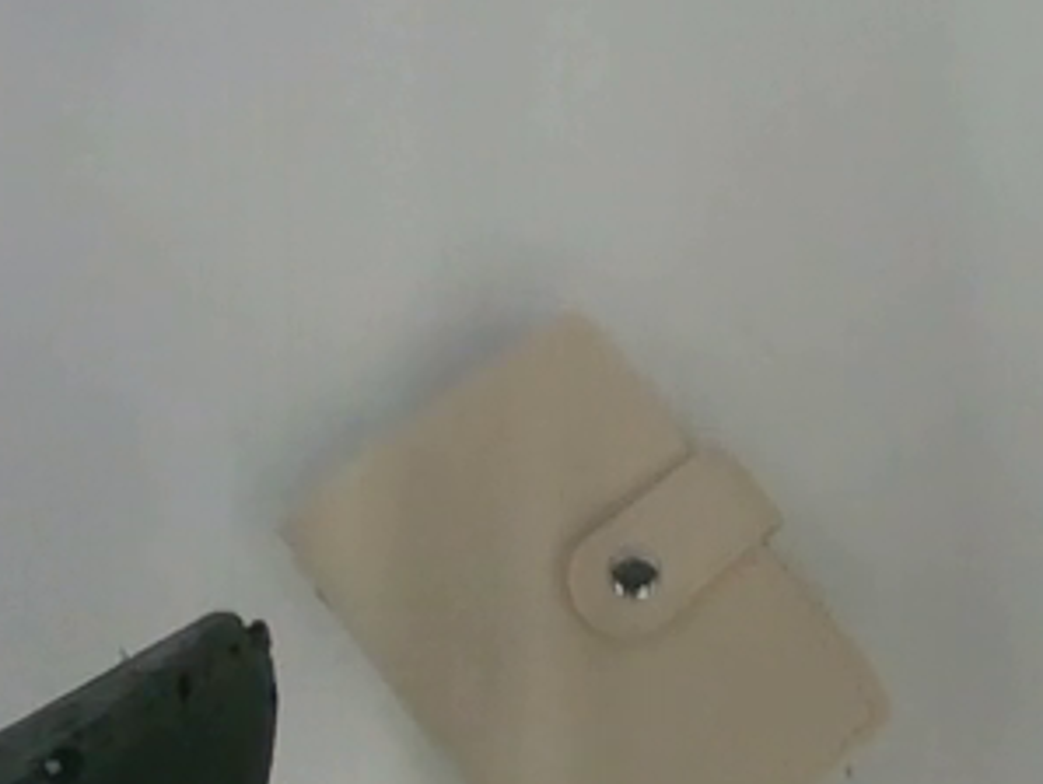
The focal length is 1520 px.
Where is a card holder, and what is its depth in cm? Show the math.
Position in the image: (586, 621)
Endpoints: (433, 737), (758, 489)
Span in the image = √((758 - 433)² + (737 - 489)²) = 409 px
Actual span ≈ 7.8 cm
Depth = focal length × actual span / span in the image = 1520 × 7.8 / 409 = 29.0 cm
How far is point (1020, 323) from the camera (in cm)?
33.2
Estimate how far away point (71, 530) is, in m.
0.309
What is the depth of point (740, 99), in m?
0.342
